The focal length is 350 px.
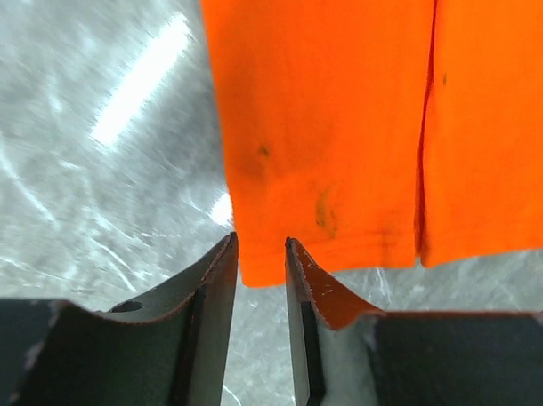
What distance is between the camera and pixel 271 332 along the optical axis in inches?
9.23

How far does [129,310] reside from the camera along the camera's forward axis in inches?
2.77

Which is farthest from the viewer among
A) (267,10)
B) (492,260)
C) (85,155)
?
(492,260)

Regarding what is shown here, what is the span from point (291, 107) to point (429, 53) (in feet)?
0.24

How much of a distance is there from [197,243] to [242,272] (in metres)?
0.03

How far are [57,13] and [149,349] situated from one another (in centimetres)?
15.4

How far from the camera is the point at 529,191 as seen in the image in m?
0.21

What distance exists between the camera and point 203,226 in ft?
0.64

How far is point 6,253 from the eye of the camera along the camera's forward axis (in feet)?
0.61

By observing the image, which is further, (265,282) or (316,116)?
(265,282)

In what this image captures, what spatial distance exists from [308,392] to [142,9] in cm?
15.6

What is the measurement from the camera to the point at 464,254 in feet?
0.71

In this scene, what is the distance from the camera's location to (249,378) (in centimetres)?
25.0

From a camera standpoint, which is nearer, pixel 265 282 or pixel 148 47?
pixel 148 47

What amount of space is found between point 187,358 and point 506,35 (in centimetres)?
20.0

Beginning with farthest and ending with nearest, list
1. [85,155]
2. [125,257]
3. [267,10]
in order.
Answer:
[125,257] > [85,155] > [267,10]

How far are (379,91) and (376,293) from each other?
0.13 metres

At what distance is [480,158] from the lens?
0.640ft

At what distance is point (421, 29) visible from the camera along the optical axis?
0.531 feet

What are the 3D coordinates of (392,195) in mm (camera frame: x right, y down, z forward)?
(69, -4, 199)

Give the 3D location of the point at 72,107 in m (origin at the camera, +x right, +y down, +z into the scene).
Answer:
(-0.091, -0.044, 0.159)

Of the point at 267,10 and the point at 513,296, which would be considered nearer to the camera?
the point at 267,10

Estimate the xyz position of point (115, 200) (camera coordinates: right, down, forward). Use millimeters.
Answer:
(-81, -1, 181)
